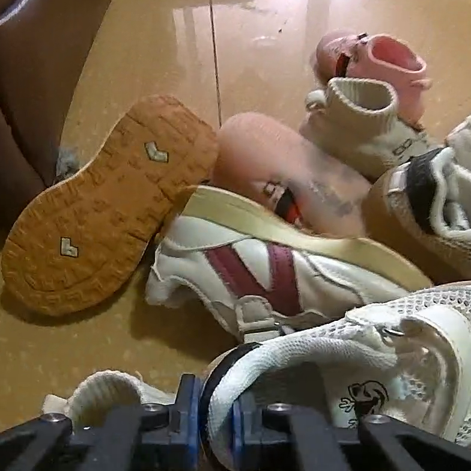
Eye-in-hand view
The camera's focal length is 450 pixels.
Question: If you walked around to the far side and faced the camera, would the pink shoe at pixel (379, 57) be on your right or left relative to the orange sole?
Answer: Left

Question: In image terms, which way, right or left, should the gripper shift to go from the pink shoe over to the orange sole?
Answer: Left

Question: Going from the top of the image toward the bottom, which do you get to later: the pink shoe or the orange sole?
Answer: The orange sole

